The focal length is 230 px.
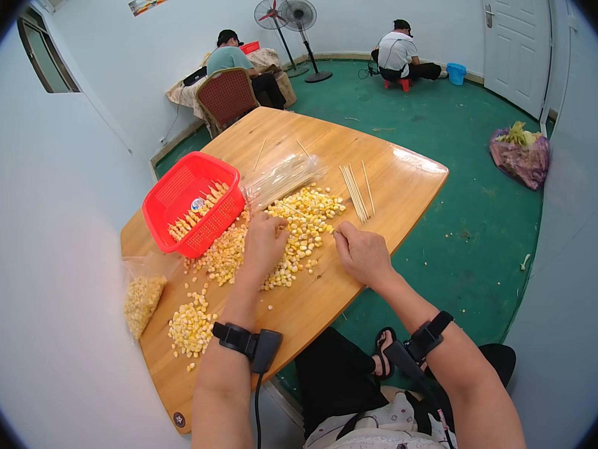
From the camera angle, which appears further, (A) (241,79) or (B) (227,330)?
(A) (241,79)

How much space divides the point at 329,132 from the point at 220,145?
40.9 cm

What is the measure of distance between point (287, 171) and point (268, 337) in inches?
13.47

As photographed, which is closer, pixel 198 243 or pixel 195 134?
pixel 198 243

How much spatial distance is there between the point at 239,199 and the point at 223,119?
4.937 ft

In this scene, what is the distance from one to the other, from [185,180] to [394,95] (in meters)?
2.23

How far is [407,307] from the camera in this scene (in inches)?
10.49

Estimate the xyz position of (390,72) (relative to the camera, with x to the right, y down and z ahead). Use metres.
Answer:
(0.933, -1.563, 1.857)

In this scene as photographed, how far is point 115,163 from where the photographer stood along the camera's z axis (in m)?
1.62

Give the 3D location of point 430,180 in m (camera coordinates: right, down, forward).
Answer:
(0.268, -0.090, 0.407)

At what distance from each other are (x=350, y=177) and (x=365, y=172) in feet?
0.11

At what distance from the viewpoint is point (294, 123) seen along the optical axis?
0.68m

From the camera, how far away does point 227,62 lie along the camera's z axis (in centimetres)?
145.5

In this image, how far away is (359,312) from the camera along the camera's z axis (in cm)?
99.5

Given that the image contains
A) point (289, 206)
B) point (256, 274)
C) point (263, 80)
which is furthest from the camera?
point (263, 80)

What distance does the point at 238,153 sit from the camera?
0.69 metres

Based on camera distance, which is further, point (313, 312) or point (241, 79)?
point (241, 79)

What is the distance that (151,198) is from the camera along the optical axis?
58.2cm

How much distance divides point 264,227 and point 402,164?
32.2 cm

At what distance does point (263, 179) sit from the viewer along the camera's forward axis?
517mm

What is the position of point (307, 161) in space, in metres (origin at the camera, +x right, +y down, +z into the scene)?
(0.019, -0.142, 0.509)

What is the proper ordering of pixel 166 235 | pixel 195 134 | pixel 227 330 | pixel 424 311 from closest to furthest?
pixel 424 311
pixel 227 330
pixel 166 235
pixel 195 134

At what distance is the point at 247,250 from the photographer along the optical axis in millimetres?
356
